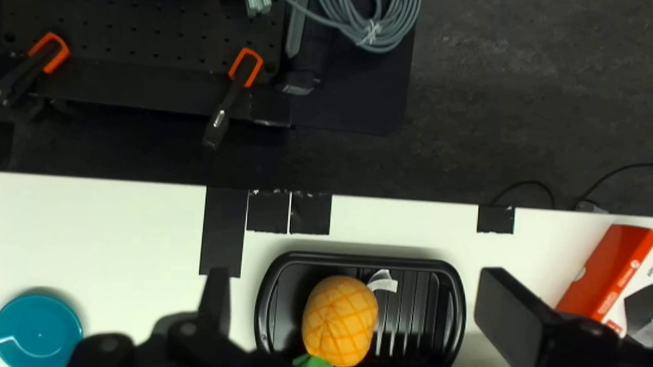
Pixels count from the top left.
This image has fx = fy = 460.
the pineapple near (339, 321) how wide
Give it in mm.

approx. 77 mm

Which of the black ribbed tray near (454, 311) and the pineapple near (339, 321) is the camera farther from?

the black ribbed tray

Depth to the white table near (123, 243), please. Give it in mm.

approx. 538 mm

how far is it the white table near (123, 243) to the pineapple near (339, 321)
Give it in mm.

approx. 262 mm

